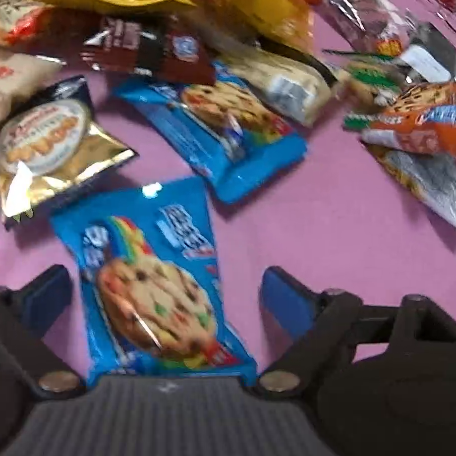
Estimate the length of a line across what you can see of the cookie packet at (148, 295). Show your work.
Real size ~ 5.3 cm
Edge pixels: (84, 311), (218, 278)
Size in the image = sqrt((218 - 84)**2 + (311 - 278)**2) = 138 px
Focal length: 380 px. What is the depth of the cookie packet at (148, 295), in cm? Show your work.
Depth = focal length * real size / size in the image = 380 * 5.3 / 138 = 14.6 cm
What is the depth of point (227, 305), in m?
0.16
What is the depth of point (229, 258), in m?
0.17
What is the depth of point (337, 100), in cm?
24.7
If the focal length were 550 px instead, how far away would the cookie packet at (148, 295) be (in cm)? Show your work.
Depth = focal length * real size / size in the image = 550 * 5.3 / 138 = 21.1 cm
